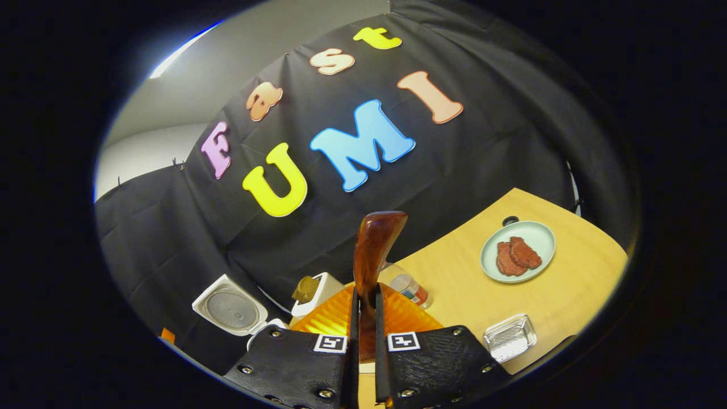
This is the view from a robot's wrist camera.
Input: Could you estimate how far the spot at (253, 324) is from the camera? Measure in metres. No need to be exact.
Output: The camera is 0.43 m from the spot at (253, 324).
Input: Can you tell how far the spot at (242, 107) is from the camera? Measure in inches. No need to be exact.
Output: Its depth is about 26 in.
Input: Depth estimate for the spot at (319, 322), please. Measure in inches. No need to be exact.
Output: About 3 in.
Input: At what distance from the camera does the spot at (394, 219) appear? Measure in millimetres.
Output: About 100 mm from the camera.
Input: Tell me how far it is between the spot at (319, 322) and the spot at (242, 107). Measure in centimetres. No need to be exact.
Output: About 111 cm, straight-line.
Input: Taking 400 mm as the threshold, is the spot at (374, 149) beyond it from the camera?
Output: Yep.
